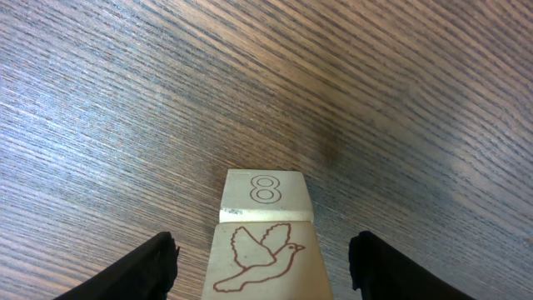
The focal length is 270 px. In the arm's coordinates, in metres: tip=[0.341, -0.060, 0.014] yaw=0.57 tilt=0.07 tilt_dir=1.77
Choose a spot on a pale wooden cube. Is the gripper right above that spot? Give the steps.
Pale wooden cube: at (265, 267)
Spot straight below the gripper: (263, 203)
Gap right in the picture ≈ 0.000 m
Gap up in the picture ≈ 0.013 m (measured parallel to the ground, though from here the point appears below the landing spot)
Picture right, in the arm's axes = (cos(yaw), sin(yaw)) = (cos(0.57), sin(0.57)) = (0.842, 0.540)
Picture up, in the arm's axes = (-sin(yaw), cos(yaw)) = (-0.540, 0.842)
Move = gap right * picture right + gap up * picture up = 0.000 * (0.842, 0.540) + 0.013 * (-0.540, 0.842) = (-0.007, 0.011) m
Target = tip + move = (0.341, -0.060) + (-0.007, 0.011) = (0.334, -0.049) m
Distance to move = sqrt((-0.007)^2 + 0.011^2) = 0.013 m
Lined up (within 0.02 m)? 0.013 < 0.02, so yes
